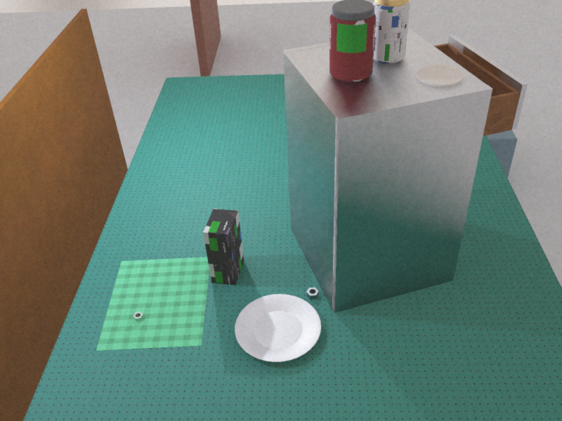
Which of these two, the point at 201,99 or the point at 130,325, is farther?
the point at 201,99

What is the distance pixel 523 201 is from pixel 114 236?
2.16 metres

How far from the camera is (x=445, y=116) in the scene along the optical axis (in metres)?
1.08

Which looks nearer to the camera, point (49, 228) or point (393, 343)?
point (393, 343)

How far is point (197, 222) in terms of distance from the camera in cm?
161.9

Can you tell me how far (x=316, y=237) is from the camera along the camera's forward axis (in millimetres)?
1330

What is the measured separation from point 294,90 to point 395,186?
1.003 ft

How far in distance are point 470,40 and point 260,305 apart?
12.744ft

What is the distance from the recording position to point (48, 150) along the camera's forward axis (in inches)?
73.48

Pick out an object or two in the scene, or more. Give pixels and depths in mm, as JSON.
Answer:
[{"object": "plate", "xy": [277, 328], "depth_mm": 1299}]

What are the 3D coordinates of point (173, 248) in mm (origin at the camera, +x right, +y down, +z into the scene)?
(-290, 104, 1534)

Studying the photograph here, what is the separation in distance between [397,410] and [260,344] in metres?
0.32

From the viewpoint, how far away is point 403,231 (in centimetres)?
123.6

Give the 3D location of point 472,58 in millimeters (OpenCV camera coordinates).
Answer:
(428, -340, 1268)

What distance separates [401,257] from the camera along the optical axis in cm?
128.5

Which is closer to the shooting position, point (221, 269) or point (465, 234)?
point (221, 269)

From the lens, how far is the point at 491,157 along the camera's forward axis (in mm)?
1808

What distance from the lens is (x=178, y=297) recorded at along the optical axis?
1.39m
